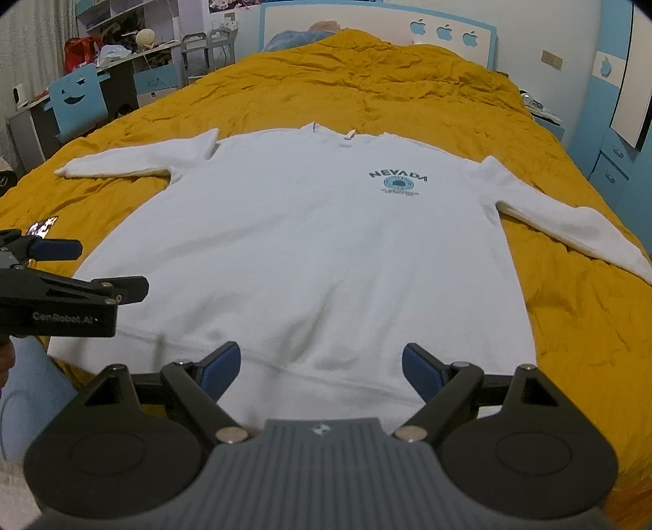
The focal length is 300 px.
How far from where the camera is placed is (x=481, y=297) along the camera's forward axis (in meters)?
0.27

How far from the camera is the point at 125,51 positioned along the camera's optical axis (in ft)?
5.02

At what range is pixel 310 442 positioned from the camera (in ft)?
0.18

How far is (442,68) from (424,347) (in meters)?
1.52

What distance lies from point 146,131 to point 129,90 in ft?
6.29

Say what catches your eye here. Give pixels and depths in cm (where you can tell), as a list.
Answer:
- desk [102,69]: 144.3 cm
- headboard [366,29]

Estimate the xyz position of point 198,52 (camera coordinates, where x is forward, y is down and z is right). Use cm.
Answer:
(161.9, -159.3, -90.0)

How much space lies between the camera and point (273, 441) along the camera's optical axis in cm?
5.4

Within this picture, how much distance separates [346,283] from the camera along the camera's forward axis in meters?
0.28

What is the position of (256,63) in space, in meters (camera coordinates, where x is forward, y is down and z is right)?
(1.141, -0.977, -0.313)

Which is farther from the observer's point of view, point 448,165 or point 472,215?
point 448,165

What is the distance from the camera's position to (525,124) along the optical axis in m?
0.89

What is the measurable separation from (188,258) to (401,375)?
235mm

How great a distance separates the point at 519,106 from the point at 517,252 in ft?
4.49

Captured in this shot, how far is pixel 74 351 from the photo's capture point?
224 millimetres

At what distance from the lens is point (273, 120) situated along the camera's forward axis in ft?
2.32

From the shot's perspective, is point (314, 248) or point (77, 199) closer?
point (314, 248)

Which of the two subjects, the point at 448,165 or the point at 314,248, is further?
the point at 448,165
